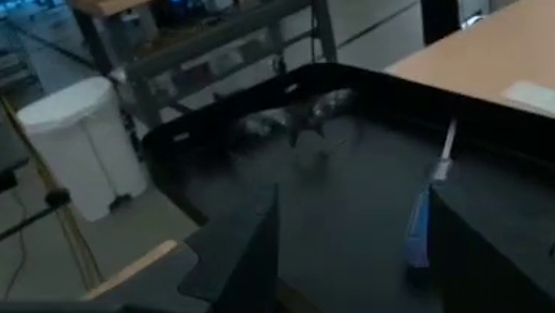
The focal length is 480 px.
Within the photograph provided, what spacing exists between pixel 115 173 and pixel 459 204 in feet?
8.14

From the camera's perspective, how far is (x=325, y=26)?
2.72 meters

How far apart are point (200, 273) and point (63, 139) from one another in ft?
7.66

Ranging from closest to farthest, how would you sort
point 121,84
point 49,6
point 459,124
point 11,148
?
point 459,124, point 11,148, point 121,84, point 49,6

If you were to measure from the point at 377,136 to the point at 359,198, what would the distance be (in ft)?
0.29

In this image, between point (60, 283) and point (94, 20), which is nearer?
point (60, 283)

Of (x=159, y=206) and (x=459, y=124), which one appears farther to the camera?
(x=159, y=206)

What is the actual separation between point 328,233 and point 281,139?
0.444 feet

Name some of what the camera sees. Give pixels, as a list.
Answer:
- blue-handled screwdriver (421, 209)

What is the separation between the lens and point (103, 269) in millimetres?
2129

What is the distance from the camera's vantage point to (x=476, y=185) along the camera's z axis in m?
0.34

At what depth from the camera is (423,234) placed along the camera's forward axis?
28.9cm

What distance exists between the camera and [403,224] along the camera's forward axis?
32.8 centimetres

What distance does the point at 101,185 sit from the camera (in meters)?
2.40

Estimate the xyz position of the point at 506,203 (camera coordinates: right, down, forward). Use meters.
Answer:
(0.157, 0.032, 0.321)

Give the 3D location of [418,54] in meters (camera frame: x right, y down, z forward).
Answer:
(0.434, -0.312, 1.427)

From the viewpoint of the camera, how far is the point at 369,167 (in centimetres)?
39.0

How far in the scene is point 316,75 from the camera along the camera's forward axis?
0.52m
